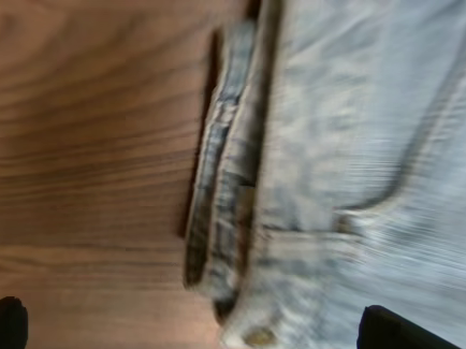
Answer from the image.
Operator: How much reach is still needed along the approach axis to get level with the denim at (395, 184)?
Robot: 10.9 cm
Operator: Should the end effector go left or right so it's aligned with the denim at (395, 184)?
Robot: right
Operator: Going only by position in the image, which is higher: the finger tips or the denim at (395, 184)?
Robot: the denim at (395, 184)
